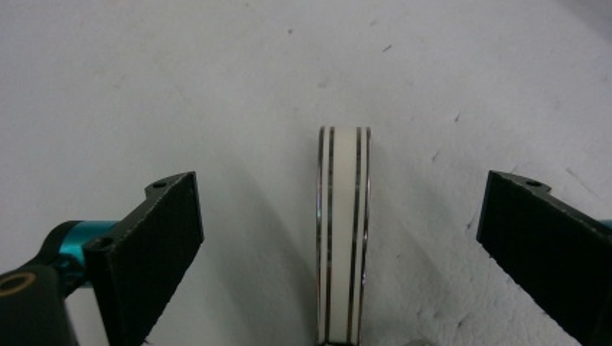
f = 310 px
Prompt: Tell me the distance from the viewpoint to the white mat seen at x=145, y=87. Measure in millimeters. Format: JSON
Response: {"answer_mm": 141}

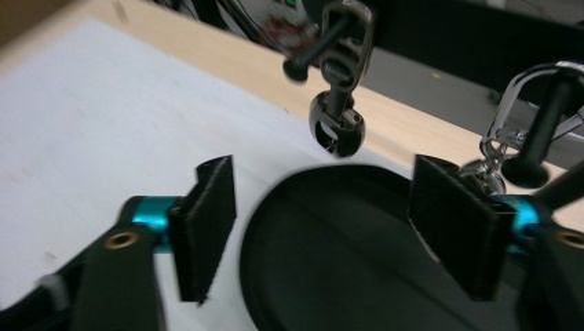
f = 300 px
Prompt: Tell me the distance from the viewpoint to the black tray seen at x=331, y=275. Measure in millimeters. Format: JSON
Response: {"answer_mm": 234}

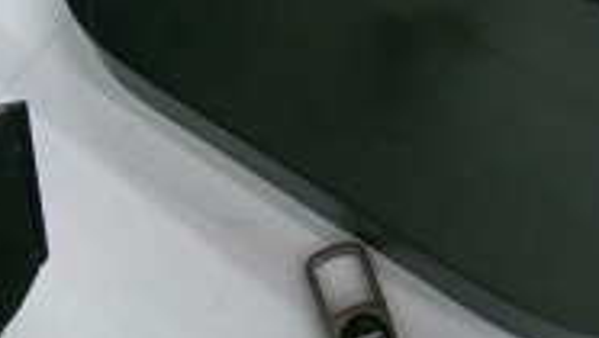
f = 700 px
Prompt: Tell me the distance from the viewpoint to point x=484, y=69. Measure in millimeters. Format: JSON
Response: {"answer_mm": 263}

